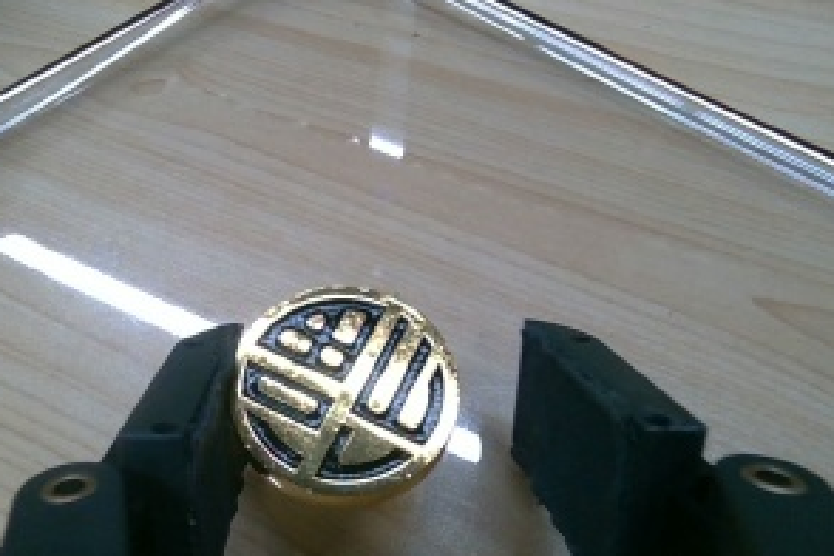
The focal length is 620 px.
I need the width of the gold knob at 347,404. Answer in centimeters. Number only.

3.0

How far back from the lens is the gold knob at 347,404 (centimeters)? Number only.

8.1

